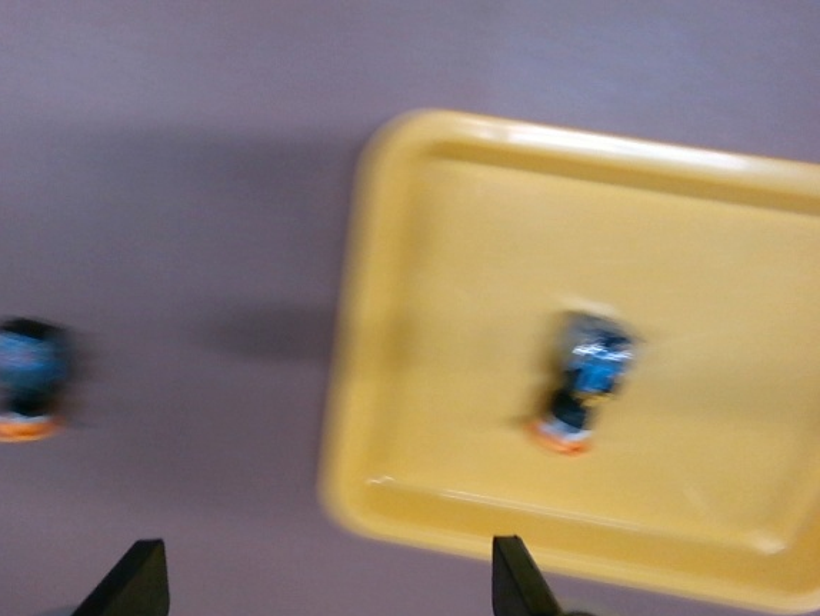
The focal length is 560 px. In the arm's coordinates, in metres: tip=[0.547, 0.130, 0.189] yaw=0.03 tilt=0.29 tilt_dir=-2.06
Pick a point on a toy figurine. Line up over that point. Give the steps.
Toy figurine: at (579, 375)
Where the gripper would land: (389, 335)
Error right in the image ~ 0.111 m
Error up in the image ~ -0.015 m
Image right, in the arm's axes = (cos(yaw), sin(yaw)) = (cos(0.03), sin(0.03)) = (1.000, 0.030)
Image up, in the arm's axes = (-sin(yaw), cos(yaw)) = (-0.030, 1.000)
Move = error right * image right + error up * image up = 0.111 * (1.000, 0.030) + (-0.015) * (-0.030, 1.000) = (0.111, -0.012) m
New position = tip + move = (0.547, 0.130) + (0.111, -0.012) = (0.658, 0.118) m
Distance to move = sqrt(0.111**2 + (-0.012)**2) = 0.112 m
Lined up to begin with (within 0.02 m)? 0.112 >= 0.02, so no
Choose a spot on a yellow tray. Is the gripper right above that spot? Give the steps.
Yellow tray: at (476, 150)
Where the gripper would land: (389, 335)
Error right in the image ~ 0.045 m
Error up in the image ~ 0.107 m
Image right, in the arm's axes = (cos(yaw), sin(yaw)) = (cos(0.03), sin(0.03)) = (1.000, 0.030)
Image up, in the arm's axes = (-sin(yaw), cos(yaw)) = (-0.030, 1.000)
Move = error right * image right + error up * image up = 0.045 * (1.000, 0.030) + 0.107 * (-0.030, 1.000) = (0.042, 0.108) m
New position = tip + move = (0.547, 0.130) + (0.042, 0.108) = (0.589, 0.238) m
Distance to move = sqrt(0.042**2 + 0.108**2) = 0.116 m
Lined up (within 0.02 m)? 0.116 >= 0.02, so no
